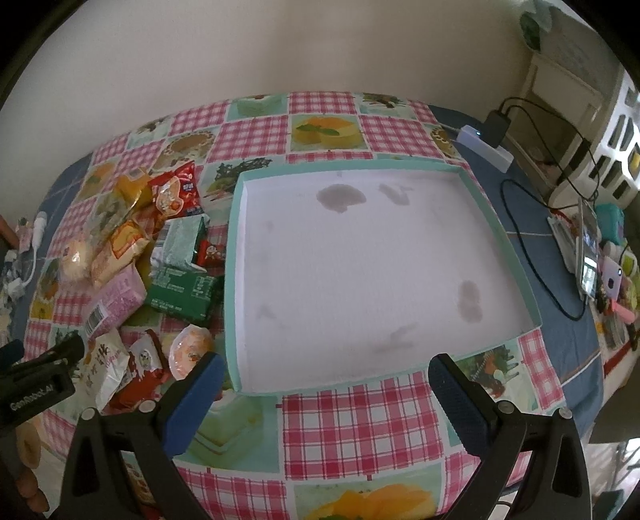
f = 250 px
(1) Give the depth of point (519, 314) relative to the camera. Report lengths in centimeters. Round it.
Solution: 21 cm
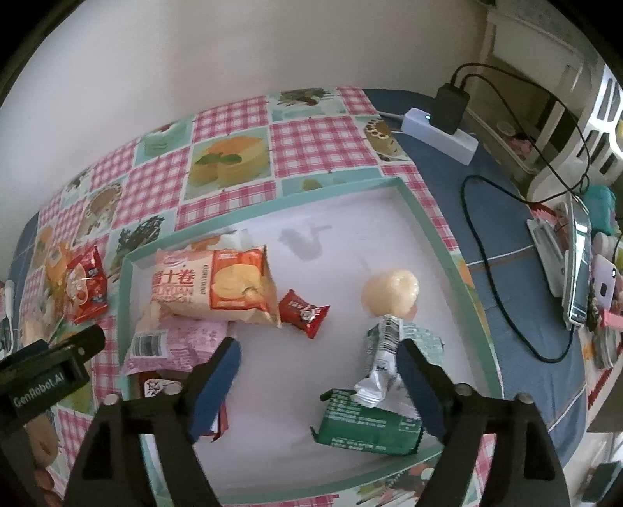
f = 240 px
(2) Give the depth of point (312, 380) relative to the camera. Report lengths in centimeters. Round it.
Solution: 17 cm
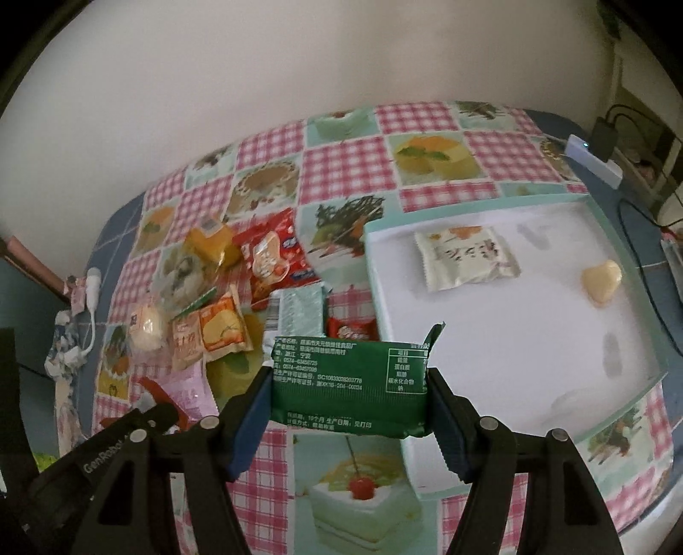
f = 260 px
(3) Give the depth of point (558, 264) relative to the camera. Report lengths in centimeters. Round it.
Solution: 20 cm
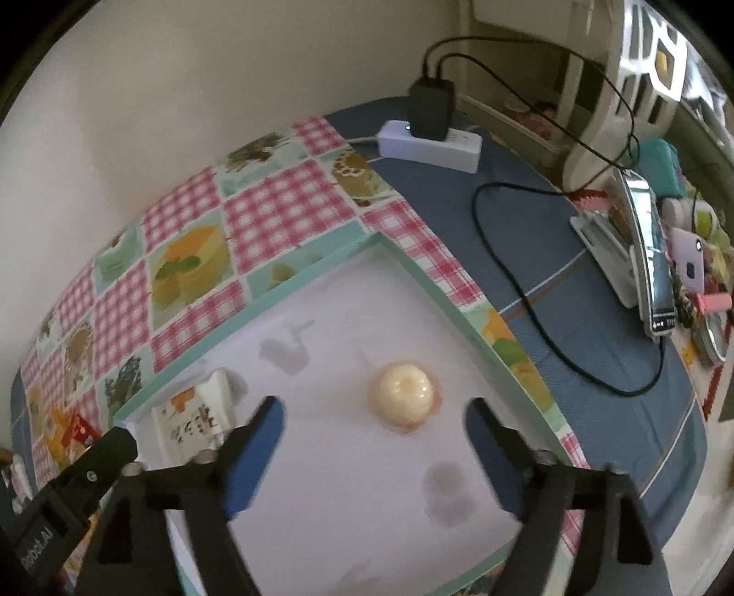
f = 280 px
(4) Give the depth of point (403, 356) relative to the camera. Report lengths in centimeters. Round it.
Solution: 19 cm
